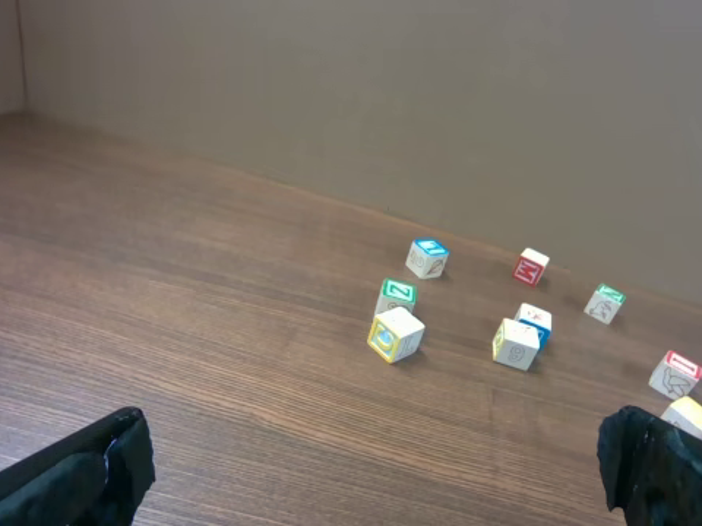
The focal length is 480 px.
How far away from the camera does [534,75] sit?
51.9 centimetres

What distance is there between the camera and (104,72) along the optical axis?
2.035 feet

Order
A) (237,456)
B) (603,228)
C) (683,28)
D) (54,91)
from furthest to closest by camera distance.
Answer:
1. (54,91)
2. (603,228)
3. (683,28)
4. (237,456)

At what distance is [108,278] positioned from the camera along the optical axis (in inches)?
15.43

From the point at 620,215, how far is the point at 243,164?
490 millimetres

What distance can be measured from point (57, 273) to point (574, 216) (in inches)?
21.75

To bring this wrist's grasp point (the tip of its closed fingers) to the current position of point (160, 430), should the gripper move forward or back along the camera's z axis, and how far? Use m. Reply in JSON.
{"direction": "forward", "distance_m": 0.188}

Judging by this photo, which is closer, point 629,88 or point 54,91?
point 629,88

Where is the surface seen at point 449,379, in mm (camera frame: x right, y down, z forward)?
(79, 93, 375)

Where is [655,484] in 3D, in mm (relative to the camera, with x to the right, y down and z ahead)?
(53, 39, 78)

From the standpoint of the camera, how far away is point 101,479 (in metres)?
0.083

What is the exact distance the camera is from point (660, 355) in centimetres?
47.3

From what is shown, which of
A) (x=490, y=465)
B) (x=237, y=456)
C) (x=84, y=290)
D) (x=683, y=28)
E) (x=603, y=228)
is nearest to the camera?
(x=237, y=456)

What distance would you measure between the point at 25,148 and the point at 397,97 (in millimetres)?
427

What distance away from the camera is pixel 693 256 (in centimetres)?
57.3

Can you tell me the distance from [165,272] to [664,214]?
1.861 feet

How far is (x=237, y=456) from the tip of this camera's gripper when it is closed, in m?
0.211

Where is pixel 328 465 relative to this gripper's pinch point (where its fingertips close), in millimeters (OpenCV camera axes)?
(-19, 87, 189)

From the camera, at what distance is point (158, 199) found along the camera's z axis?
1.722 feet

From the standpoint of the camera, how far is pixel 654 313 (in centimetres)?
55.3

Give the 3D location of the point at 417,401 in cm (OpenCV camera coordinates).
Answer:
(5.0, 10.2, 34.6)

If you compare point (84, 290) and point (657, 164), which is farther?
point (657, 164)

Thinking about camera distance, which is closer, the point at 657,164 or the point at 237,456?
the point at 237,456

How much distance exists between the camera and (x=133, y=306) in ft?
1.216

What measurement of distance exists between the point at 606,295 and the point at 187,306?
0.425 m

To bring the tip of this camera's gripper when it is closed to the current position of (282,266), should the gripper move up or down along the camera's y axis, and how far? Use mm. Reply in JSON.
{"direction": "up", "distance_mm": 30}
